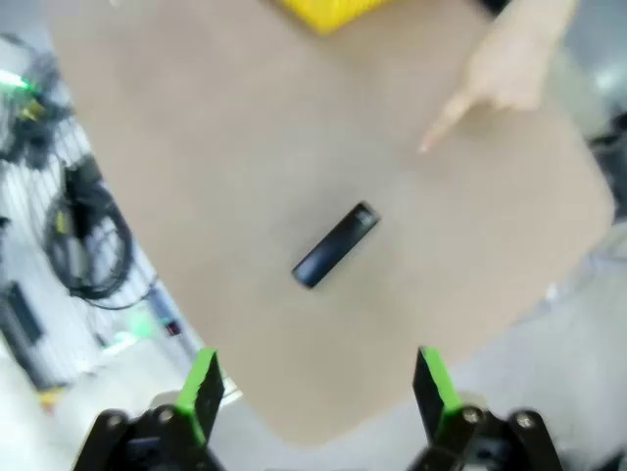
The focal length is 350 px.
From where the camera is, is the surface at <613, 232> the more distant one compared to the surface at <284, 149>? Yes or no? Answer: yes
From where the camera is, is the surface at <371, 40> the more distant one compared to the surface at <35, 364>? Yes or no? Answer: no
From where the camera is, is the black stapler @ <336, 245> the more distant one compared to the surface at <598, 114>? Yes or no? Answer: no
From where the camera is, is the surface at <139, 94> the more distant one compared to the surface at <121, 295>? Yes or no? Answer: no
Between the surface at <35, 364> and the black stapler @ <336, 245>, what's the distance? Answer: about 29.8 in
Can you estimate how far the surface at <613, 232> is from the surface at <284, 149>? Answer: about 67.3 in
